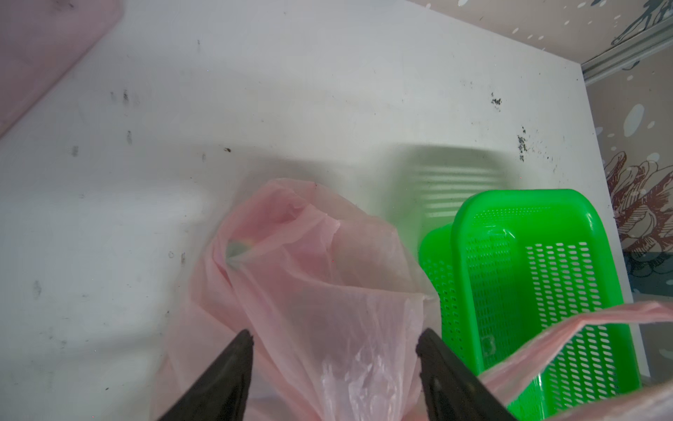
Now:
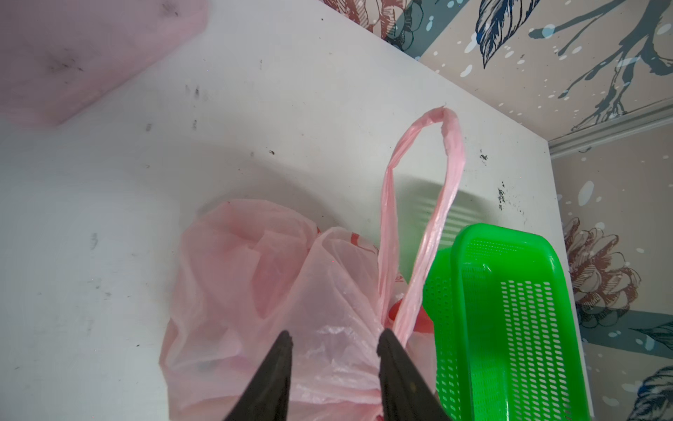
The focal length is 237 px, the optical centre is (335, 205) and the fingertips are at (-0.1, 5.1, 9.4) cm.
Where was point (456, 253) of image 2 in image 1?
[457, 233]
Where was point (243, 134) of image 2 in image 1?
[189, 134]
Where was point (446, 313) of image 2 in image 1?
[453, 302]
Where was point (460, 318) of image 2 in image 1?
[466, 306]
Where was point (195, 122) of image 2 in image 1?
[129, 133]
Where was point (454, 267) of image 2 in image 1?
[455, 251]
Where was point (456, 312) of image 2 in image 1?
[462, 301]
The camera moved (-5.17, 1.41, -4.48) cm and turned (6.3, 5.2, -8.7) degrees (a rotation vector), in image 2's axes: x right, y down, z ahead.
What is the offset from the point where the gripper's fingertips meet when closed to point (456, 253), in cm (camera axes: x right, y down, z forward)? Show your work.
Same point in image 1: (457, 233)
Lens distortion: small
Without the rotation = (457, 233) rotated by (-6.3, -5.2, 8.7) degrees = (426, 274)
Shift in x = 426 - 456 = -30 px
Pixels from centre = 426 - 335 = 91 px
Depth = (focal length * move right - pixels from centre * move ahead) / shift = (237 * (-5.17) - 91 * (-4.48)) / (-30) = (-1225.29 - (-407.68)) / (-30) = -817.61 / (-30) = 27.3 cm
Right of the camera ≈ 14.0 cm
Down from the camera ≈ 5.2 cm
From the fingertips = (right, down, depth) - fingertips = (14.0, 5.2, 27.3) - (-0.1, 5.1, 9.4) = (14.1, 0.1, 17.9) cm
Would closing now pinch that exact spot? no
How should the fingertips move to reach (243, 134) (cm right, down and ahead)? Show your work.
Same point in image 1: (189, 134)
Lens distortion: small
Without the rotation = (189, 134) rotated by (-6.3, -5.2, 8.7) degrees = (174, 135)
Shift in x = 174 - 243 = -69 px
Pixels from centre = 174 - 335 = -161 px
Depth = (focal length * move right - pixels from centre * move ahead) / shift = (237 * (-5.17) - (-161) * (-4.48)) / (-69) = (-1225.29 - 721.28) / (-69) = -1946.57 / (-69) = 28.2 cm
Right of the camera ≈ -11.0 cm
Down from the camera ≈ -7.9 cm
From the fingertips = (right, down, depth) - fingertips = (-11.0, -7.9, 28.2) - (-0.1, 5.1, 9.4) = (-10.9, -13.0, 18.8) cm
Would closing now pinch that exact spot? no
